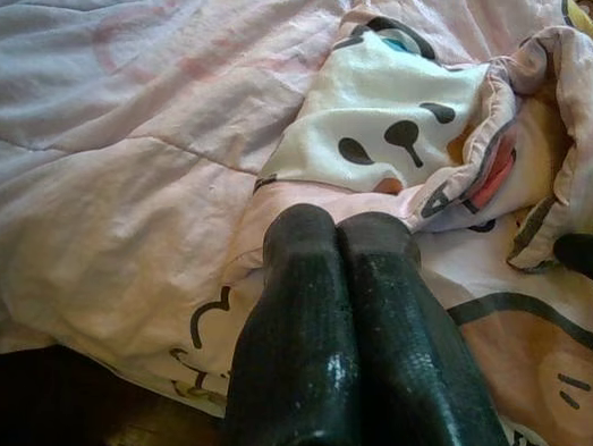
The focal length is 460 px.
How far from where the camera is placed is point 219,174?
28.3 cm

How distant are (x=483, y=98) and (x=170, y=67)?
0.203 meters

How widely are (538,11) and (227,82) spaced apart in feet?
0.762

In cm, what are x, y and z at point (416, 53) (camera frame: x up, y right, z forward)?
(11.5, 8.2, 30.8)

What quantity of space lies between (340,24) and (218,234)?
7.02 inches

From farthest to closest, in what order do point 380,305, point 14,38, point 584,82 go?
point 14,38, point 584,82, point 380,305

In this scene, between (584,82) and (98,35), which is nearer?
(584,82)

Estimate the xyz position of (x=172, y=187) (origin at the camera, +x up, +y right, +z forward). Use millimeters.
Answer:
(21, -76, 278)

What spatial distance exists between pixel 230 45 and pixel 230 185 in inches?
4.17

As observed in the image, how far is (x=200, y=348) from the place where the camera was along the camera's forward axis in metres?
0.285

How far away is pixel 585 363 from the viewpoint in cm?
26.9

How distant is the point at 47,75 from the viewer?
0.964 feet

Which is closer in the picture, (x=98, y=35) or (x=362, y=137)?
(x=362, y=137)

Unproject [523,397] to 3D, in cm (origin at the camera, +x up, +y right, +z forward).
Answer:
(-9.8, 12.7, 25.8)

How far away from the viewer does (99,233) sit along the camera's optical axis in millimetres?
270

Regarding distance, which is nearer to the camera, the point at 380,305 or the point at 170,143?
the point at 380,305

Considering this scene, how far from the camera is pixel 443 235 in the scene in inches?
10.57

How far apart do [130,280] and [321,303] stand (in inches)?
9.33

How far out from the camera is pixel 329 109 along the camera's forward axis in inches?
10.98

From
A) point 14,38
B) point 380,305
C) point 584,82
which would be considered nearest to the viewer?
point 380,305

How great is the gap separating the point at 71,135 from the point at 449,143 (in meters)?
0.232

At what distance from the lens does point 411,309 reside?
6.2cm

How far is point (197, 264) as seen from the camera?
27.5 cm
